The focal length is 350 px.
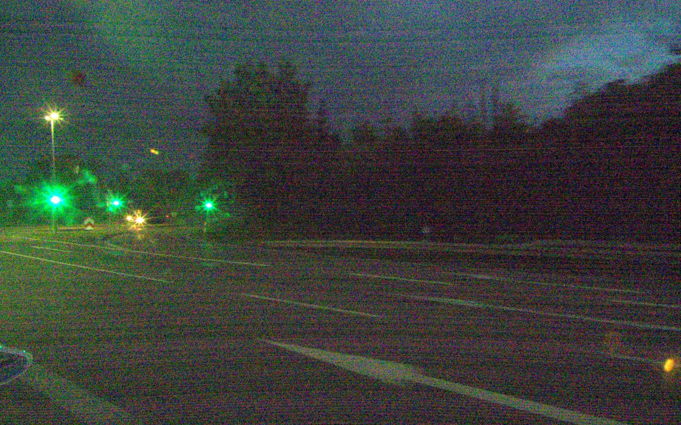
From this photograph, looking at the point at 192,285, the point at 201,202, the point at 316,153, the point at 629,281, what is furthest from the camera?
the point at 201,202

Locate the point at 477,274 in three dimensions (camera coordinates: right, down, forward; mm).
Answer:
(4043, 1573, 10263)

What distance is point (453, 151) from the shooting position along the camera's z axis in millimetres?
16081

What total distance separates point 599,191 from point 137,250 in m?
19.6

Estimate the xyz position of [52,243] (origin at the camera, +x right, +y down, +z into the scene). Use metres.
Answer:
(-15.62, 1.28, 18.88)

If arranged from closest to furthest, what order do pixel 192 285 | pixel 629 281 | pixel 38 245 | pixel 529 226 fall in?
1. pixel 192 285
2. pixel 629 281
3. pixel 529 226
4. pixel 38 245

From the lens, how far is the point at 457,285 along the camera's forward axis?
8290 millimetres

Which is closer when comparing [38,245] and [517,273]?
[517,273]

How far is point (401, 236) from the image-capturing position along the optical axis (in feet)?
61.3

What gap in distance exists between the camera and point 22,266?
10904 mm

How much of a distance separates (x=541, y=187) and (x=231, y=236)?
21.4 m

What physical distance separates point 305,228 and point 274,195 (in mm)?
3617

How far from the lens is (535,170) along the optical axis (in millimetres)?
15200

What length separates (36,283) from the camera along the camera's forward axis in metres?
8.06

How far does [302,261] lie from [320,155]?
17519 mm

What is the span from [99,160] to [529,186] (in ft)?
232

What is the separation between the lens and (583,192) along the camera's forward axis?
1359cm

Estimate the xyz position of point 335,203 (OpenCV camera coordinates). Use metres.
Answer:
(-0.37, -0.95, 21.49)

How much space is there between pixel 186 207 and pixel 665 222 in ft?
223

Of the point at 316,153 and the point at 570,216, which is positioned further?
the point at 316,153

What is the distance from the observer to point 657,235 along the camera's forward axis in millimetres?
12651

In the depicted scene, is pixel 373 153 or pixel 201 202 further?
pixel 201 202

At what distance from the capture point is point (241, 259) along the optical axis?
13.4 metres
